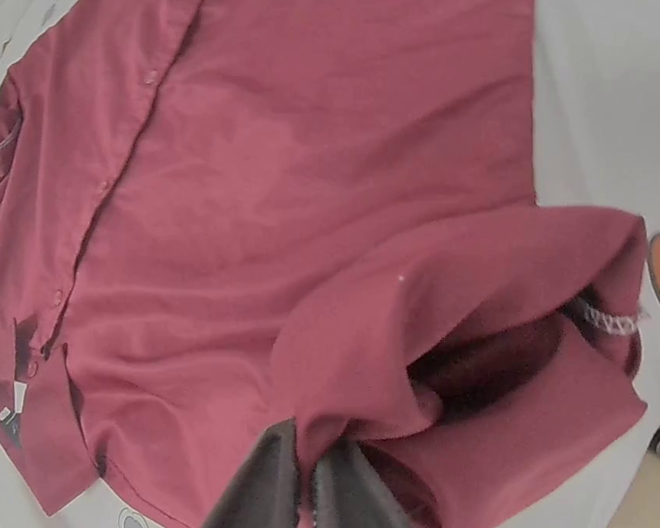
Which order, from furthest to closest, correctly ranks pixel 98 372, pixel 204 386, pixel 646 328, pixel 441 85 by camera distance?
1. pixel 98 372
2. pixel 204 386
3. pixel 441 85
4. pixel 646 328

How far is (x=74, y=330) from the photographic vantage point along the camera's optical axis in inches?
10.10

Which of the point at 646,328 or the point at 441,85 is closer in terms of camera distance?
the point at 646,328

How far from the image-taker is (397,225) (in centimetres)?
17.1

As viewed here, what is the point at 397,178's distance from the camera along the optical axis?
17.5 cm

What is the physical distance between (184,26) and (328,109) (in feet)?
0.493

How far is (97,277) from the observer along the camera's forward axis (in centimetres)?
25.1

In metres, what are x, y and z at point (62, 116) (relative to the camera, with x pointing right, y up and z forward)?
(-0.241, 0.130, 0.303)

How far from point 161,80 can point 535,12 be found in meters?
0.241

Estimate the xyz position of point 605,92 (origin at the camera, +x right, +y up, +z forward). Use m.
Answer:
(0.125, 0.073, 0.151)

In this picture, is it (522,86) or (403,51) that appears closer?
(522,86)

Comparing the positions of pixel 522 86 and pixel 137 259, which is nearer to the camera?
pixel 522 86

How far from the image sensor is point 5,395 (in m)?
0.274

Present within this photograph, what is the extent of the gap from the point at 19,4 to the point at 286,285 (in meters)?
0.697

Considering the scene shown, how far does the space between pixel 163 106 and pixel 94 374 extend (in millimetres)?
186

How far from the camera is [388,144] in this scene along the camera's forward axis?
178 millimetres

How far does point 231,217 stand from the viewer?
212 millimetres

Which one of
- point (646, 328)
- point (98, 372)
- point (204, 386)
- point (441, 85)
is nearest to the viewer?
point (646, 328)

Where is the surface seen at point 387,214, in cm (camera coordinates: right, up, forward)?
(2.5, 2.1, 17.5)

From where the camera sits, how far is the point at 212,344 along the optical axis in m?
0.197

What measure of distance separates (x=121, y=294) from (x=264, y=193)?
0.377 feet

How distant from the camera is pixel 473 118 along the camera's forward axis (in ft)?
0.527

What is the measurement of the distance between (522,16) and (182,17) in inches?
9.21
